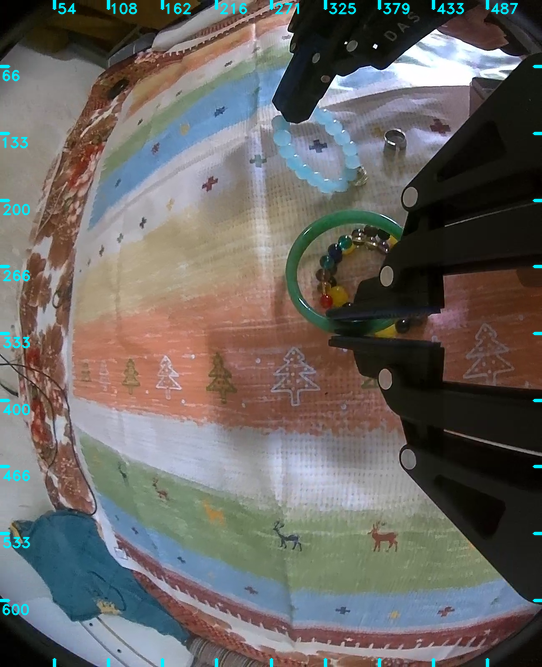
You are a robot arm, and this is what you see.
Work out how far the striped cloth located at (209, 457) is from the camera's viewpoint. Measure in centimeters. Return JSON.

{"result_cm": 20.7}

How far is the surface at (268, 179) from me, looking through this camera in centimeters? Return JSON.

{"result_cm": 19.7}

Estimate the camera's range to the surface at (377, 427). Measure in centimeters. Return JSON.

{"result_cm": 15.0}

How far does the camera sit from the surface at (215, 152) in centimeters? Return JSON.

{"result_cm": 23.0}

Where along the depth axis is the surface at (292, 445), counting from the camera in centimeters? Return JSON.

{"result_cm": 17.6}

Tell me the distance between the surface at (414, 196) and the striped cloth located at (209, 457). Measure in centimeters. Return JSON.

{"result_cm": 23.7}

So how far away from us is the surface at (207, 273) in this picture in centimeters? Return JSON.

{"result_cm": 22.1}

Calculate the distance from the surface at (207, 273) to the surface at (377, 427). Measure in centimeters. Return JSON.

{"result_cm": 18.6}

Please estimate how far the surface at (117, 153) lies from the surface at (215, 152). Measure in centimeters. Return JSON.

{"result_cm": 35.9}

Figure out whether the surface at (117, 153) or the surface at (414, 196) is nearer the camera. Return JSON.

{"result": "surface at (414, 196)"}

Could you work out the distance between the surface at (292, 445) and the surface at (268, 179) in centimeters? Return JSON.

{"result_cm": 21.9}

